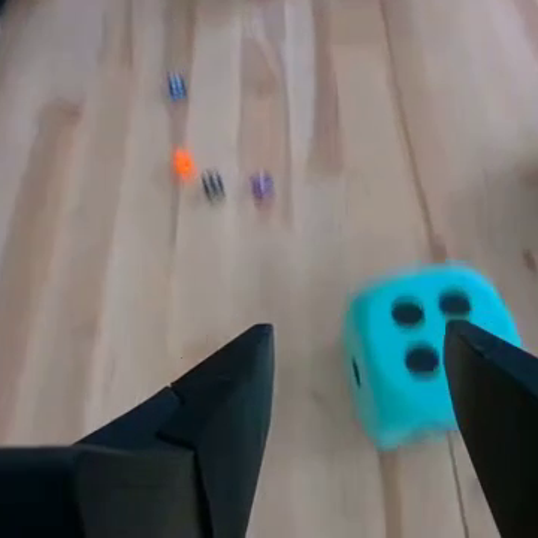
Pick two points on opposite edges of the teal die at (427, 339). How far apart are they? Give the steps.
Real size ≈ 8.0 cm
Opposite edges: (407, 274), (454, 428)
Size in the image = √((454 − 407)² + (428 − 274)²) = 161 px
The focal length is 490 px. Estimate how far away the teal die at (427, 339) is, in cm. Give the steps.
Depth = focal length × real size ÷ size in the image = 490 × 8.0 ÷ 161 = 24.3 cm
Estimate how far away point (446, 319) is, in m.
0.248
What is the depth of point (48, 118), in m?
0.411
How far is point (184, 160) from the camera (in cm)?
38.4
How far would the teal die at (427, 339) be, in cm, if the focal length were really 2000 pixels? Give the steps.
Depth = focal length × real size ÷ size in the image = 2000 × 8.0 ÷ 161 = 99.4 cm
